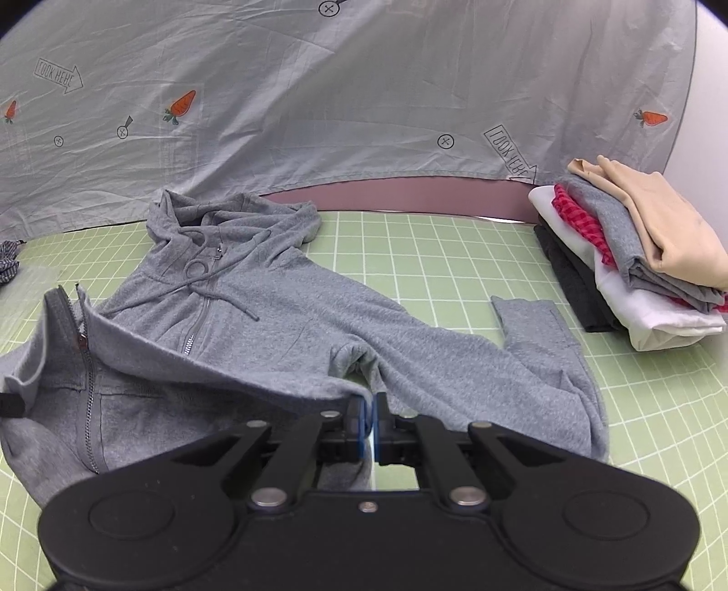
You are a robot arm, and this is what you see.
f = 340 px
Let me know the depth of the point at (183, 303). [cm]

34.6 cm.

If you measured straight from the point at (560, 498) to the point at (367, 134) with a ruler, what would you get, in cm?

55.6 cm.

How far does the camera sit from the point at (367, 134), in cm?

49.6 cm.

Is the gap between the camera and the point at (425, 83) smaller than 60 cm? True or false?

True.

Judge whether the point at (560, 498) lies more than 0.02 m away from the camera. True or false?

True.

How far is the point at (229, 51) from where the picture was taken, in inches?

13.9 in.

